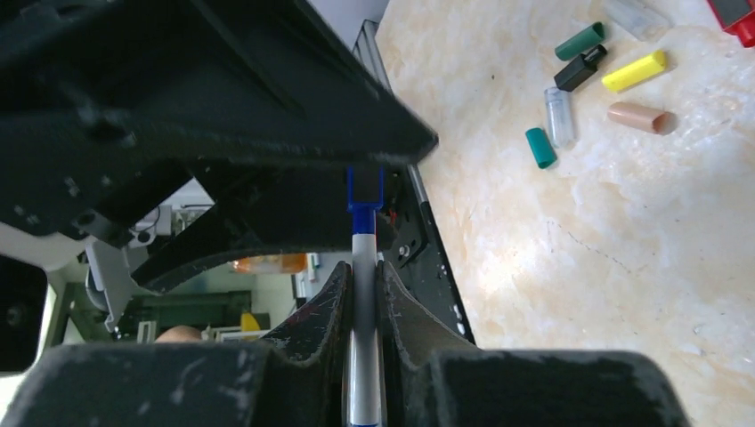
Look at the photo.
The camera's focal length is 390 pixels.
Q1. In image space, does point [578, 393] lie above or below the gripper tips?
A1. Below

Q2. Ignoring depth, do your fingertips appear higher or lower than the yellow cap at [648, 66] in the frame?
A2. Lower

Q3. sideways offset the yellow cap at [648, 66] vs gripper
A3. 15.7 centimetres to the right

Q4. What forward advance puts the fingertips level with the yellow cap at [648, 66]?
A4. Approximately 12.1 centimetres

